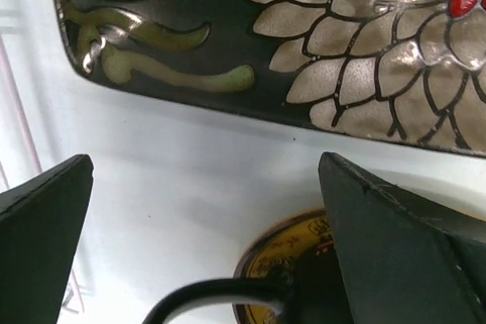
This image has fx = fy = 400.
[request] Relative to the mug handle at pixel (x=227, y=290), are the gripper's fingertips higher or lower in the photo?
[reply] Higher.
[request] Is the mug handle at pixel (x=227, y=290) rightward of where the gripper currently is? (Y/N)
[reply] Y.
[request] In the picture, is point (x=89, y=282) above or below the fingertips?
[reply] Below.
